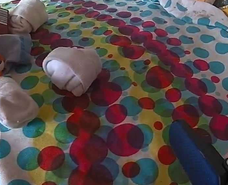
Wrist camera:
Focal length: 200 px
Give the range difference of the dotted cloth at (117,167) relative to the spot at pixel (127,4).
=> -21.7 centimetres.
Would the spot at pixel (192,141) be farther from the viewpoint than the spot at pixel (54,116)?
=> No.
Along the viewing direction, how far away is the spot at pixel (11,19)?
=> 28.4 centimetres.
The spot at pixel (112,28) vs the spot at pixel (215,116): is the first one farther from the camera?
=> Yes.
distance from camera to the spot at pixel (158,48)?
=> 27.3 centimetres.
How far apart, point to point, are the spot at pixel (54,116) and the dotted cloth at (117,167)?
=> 8.3 centimetres.
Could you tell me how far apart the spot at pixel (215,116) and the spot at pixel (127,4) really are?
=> 28.7 centimetres.
